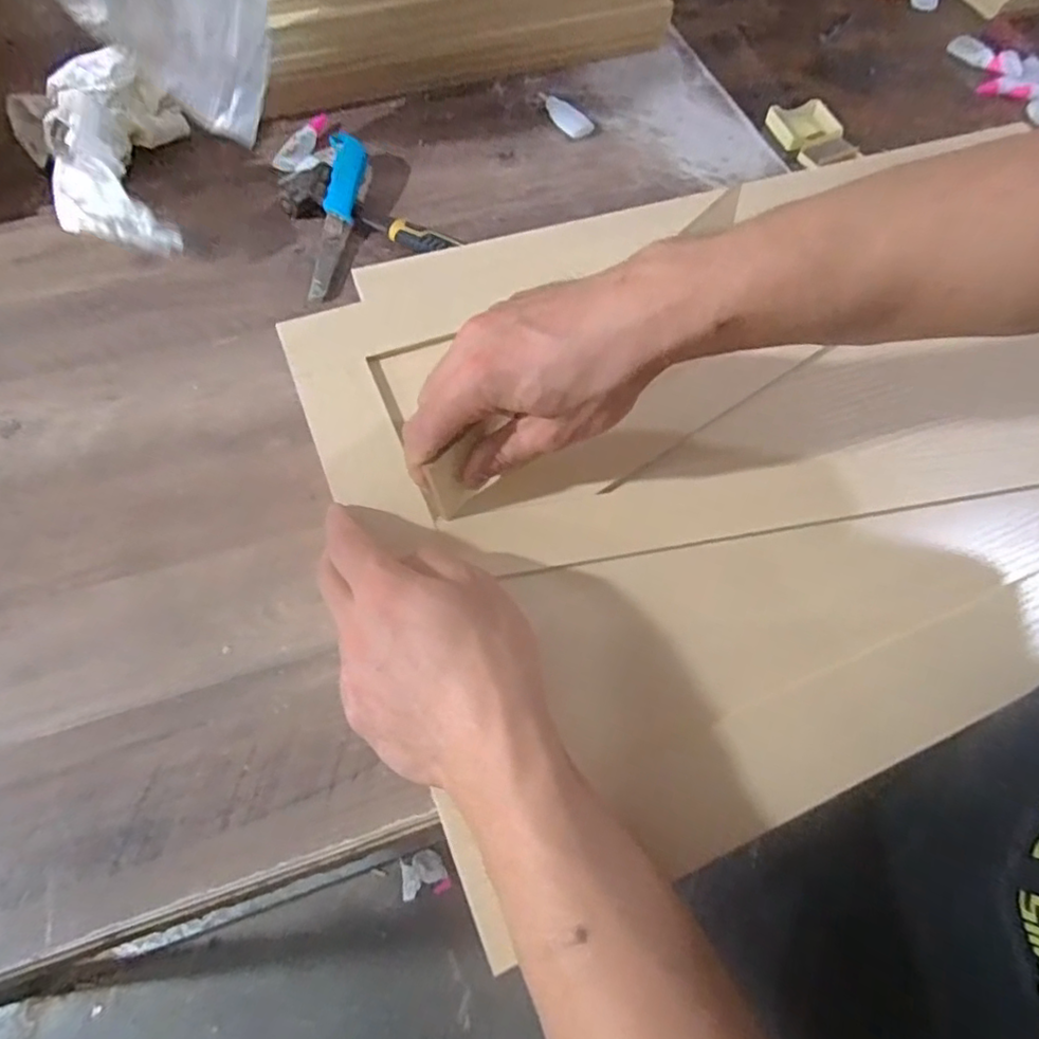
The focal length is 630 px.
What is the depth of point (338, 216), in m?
0.677
